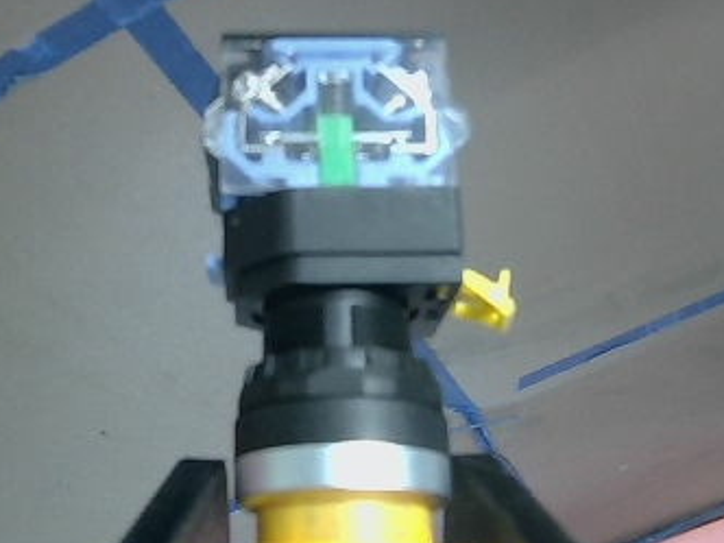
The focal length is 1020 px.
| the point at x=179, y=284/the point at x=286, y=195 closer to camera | point at x=286, y=195 |
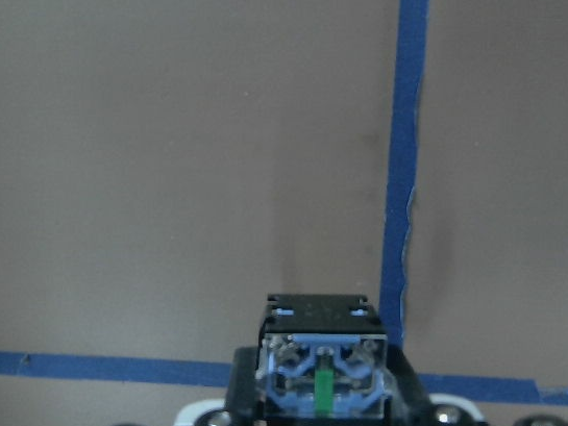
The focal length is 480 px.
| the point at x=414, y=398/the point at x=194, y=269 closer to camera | point at x=414, y=398 |
